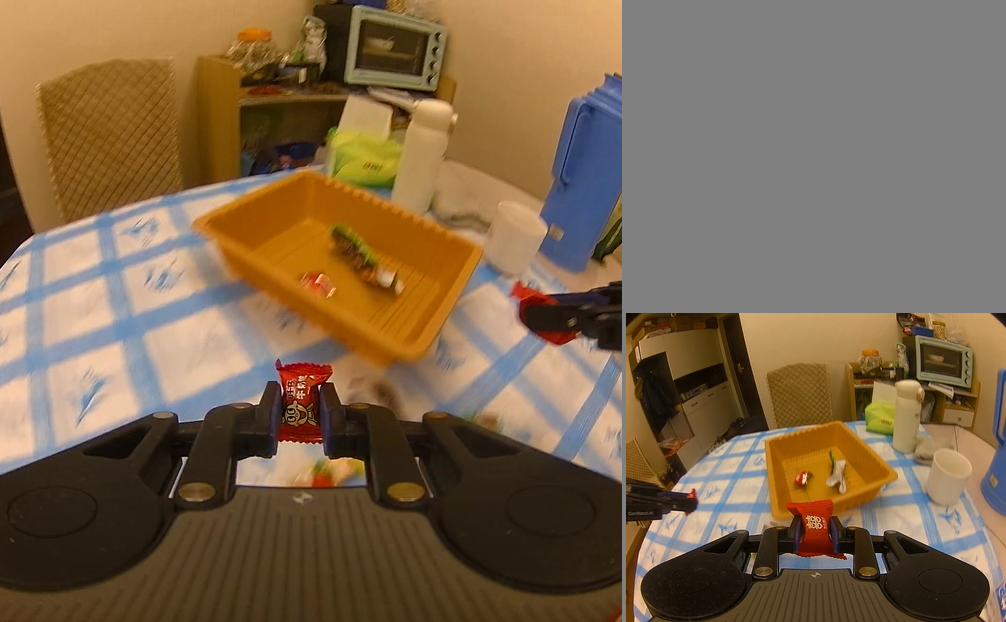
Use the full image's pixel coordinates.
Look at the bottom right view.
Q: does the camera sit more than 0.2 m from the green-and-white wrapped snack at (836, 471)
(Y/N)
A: Y
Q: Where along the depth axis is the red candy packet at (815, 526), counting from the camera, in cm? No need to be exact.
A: 13 cm
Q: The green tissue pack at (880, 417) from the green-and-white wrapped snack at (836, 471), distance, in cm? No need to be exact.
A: 25 cm
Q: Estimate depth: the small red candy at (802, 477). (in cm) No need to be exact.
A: 40 cm
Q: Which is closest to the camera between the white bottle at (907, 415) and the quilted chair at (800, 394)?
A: the white bottle
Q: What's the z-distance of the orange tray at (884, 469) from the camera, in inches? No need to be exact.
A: 12 in
